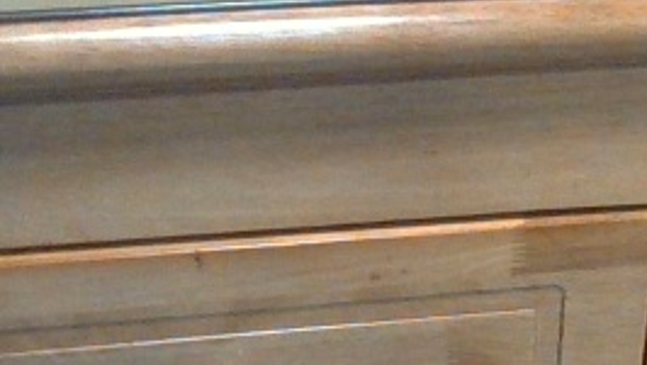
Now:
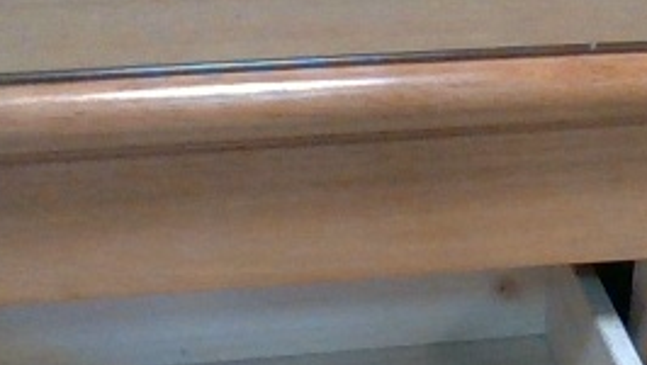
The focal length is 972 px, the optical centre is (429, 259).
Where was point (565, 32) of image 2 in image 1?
out of view
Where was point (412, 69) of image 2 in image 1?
[416, 8]
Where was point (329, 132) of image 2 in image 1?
[335, 70]
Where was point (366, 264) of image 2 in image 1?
[371, 206]
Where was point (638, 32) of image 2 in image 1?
out of view
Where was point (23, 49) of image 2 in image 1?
out of view
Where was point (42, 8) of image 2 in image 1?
out of view
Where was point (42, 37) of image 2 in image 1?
out of view
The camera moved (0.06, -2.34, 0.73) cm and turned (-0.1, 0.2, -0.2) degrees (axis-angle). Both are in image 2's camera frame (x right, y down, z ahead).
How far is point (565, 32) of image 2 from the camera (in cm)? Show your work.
Same point in image 1: out of view, so can't triangulate
Depth by eye ≈ 35.2 cm
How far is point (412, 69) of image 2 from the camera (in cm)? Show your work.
Same point in image 1: (416, 8)
Lens distortion: small
Without the rotation = (416, 8) rotated by (0.1, -0.2, 0.2) degrees = (413, 6)
Shift in y = 6 − 69 = -63 px
Pixels from centre = 6 − 259 = -253 px
Depth = (focal length × move down − pixels from centre × move ahead) ÷ shift = (972 × (-2.34) − (-253) × 0.73) ÷ (-63) = (-2274.48 − (-184.69)) ÷ (-63) = -2089.79 ÷ (-63) = 33.2 cm
